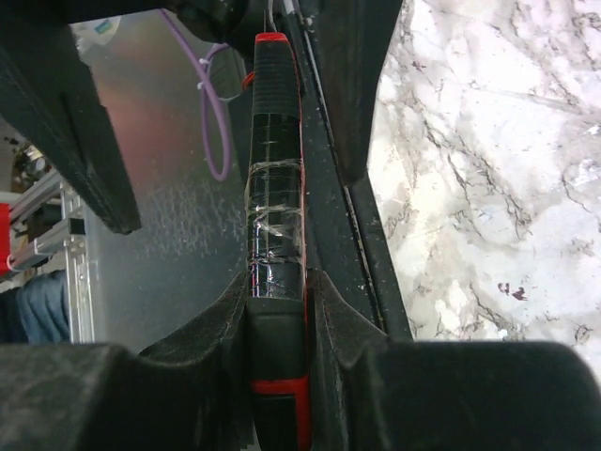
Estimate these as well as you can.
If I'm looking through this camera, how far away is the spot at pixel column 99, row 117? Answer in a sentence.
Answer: The distance from the camera to the spot at pixel column 99, row 117 is 12.7 centimetres.
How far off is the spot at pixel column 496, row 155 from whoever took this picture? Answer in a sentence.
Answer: In this image, the depth of the spot at pixel column 496, row 155 is roughly 30.2 centimetres.
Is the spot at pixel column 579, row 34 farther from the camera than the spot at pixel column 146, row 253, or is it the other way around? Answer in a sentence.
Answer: Out of the spot at pixel column 579, row 34 and the spot at pixel column 146, row 253, the one further from the camera is the spot at pixel column 146, row 253.
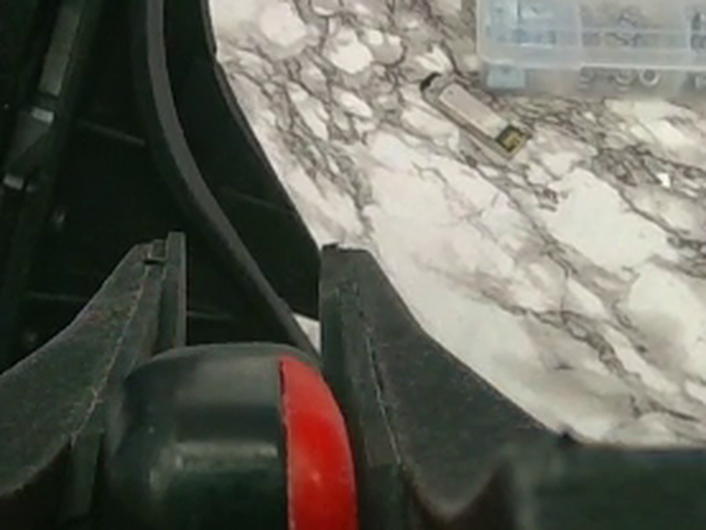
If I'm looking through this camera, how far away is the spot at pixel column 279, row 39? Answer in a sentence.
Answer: The distance from the camera to the spot at pixel column 279, row 39 is 53.7 centimetres.
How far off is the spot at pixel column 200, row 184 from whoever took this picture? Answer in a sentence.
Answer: In this image, the depth of the spot at pixel column 200, row 184 is roughly 21.9 centimetres.
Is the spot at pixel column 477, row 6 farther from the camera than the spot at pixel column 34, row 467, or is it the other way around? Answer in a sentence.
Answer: Out of the spot at pixel column 477, row 6 and the spot at pixel column 34, row 467, the one further from the camera is the spot at pixel column 477, row 6.
